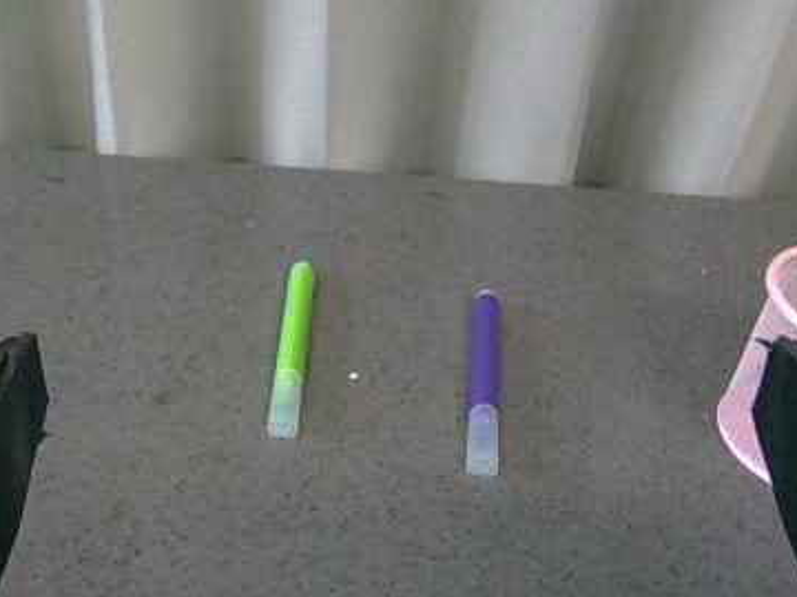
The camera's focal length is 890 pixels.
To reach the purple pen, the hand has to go right.
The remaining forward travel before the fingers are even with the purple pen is twenty-four centimetres.
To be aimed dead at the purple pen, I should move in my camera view down.
